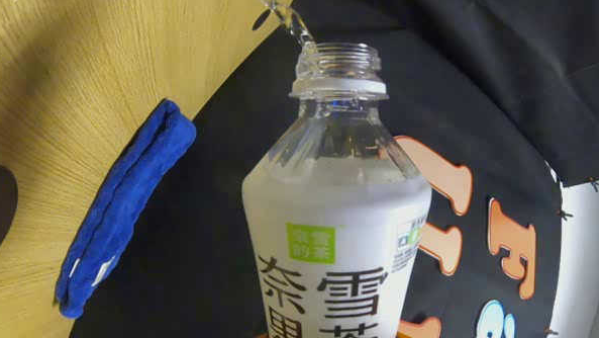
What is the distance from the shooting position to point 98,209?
0.728ft

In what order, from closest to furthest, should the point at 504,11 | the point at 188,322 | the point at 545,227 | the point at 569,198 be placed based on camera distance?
the point at 188,322
the point at 504,11
the point at 545,227
the point at 569,198

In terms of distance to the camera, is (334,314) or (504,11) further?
(504,11)

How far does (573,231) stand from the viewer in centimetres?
123.0

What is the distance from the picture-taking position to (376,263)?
0.080 metres

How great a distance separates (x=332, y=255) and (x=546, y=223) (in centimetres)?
145.8

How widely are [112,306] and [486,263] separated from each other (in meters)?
0.917

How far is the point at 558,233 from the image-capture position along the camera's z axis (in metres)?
1.127

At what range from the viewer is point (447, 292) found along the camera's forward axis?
26.34 inches

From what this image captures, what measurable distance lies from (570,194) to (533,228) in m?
0.667

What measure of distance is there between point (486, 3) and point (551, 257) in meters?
1.144

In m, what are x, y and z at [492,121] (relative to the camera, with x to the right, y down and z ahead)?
(0.663, -0.199, 0.979)

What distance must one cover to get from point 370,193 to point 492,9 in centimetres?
92.3

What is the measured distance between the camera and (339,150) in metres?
0.086

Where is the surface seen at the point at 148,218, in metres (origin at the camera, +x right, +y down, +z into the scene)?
(-0.253, 0.087, 0.496)

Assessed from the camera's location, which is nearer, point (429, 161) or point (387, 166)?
point (387, 166)

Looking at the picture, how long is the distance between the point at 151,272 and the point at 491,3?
41.06 inches

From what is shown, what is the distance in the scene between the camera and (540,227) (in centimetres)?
102.8

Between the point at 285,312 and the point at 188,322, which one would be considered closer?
the point at 285,312

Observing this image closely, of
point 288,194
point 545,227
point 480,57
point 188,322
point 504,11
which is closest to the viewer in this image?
point 288,194

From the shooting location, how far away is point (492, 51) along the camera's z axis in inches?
31.11

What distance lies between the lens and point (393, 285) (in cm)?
8.6

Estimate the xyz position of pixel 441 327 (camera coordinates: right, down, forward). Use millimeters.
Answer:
(331, 420, 629)
